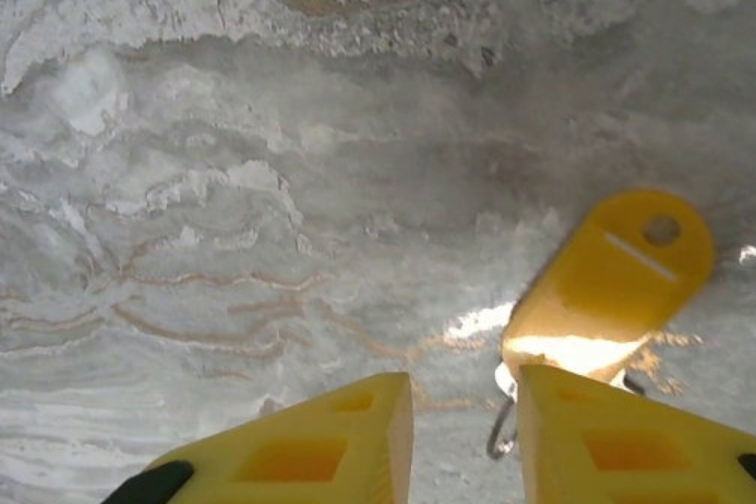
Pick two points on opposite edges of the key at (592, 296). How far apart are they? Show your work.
Real size ≈ 2.4 cm
Edges: (547, 263), (653, 341)
Size in the image = sqrt((653 - 547)^2 + (341 - 263)^2) = 132 px
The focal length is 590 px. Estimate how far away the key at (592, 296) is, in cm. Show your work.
Distance from the camera = focal length * real size / size in the image = 590 * 2.4 / 132 = 10.7 cm
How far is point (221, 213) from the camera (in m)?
0.130
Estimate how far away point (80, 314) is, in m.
0.163
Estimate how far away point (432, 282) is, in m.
0.119
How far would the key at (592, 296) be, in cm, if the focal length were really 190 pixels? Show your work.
Distance from the camera = focal length * real size / size in the image = 190 * 2.4 / 132 = 3.5 cm
